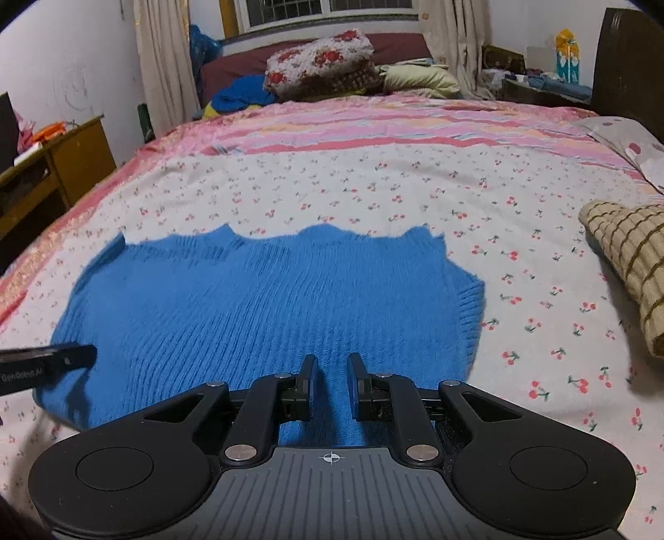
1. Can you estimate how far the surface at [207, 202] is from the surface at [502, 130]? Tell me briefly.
The surface at [502, 130] and the surface at [207, 202] sit about 65.3 centimetres from each other.
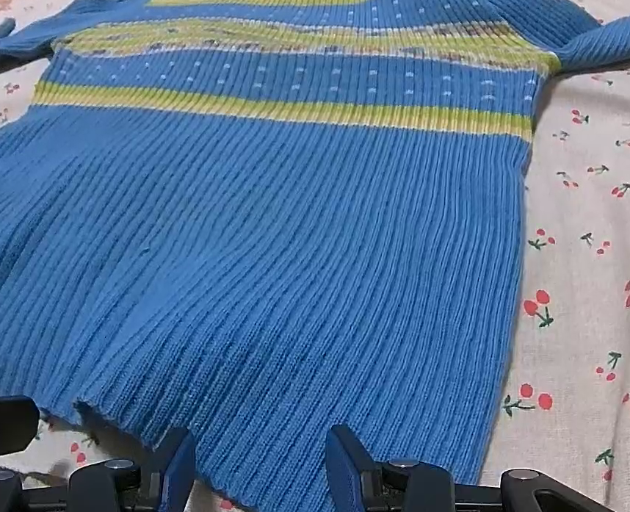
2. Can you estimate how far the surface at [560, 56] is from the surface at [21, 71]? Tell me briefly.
The surface at [21, 71] and the surface at [560, 56] sit about 41.5 centimetres from each other.
